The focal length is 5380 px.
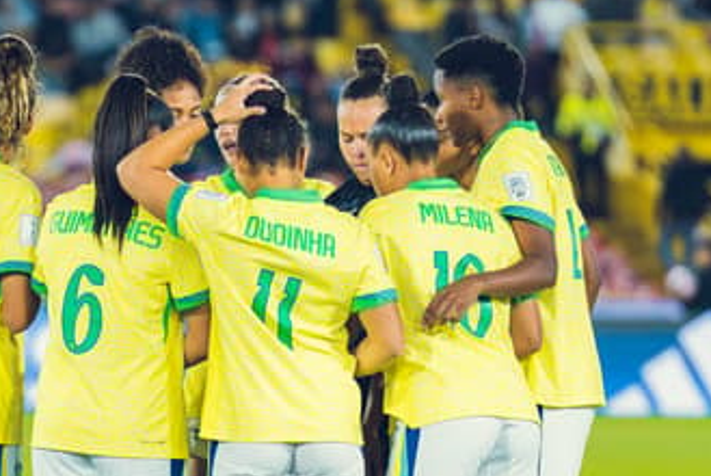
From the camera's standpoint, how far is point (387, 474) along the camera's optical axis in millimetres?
14299

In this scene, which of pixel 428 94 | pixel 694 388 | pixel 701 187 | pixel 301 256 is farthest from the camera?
pixel 701 187

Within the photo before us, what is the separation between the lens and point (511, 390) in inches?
563

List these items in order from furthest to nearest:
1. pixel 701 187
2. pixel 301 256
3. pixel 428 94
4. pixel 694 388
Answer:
1. pixel 701 187
2. pixel 694 388
3. pixel 428 94
4. pixel 301 256

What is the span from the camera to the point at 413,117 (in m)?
14.3

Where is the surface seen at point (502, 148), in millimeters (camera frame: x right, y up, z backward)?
(399, 243, -14624)

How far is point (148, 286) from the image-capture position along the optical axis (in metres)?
14.2

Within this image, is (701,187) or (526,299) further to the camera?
(701,187)

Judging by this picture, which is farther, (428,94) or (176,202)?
(428,94)

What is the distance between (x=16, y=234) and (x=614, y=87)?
4960 centimetres

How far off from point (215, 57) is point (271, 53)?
878mm

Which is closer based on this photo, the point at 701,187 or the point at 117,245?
the point at 117,245

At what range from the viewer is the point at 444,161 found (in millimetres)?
15214

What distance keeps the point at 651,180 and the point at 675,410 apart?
13.4 metres

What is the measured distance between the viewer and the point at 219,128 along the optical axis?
14.4m

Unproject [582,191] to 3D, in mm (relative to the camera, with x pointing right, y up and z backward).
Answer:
(2539, 520, -60365)

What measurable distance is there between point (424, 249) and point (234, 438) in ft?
2.47

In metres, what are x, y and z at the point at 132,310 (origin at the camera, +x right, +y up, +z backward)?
(-0.59, -0.19, -14.27)

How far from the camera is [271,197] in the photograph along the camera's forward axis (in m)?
13.9

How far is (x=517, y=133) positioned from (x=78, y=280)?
1309 mm

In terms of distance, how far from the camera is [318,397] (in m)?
13.9

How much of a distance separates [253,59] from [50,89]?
3.28 metres

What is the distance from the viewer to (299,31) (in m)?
62.5
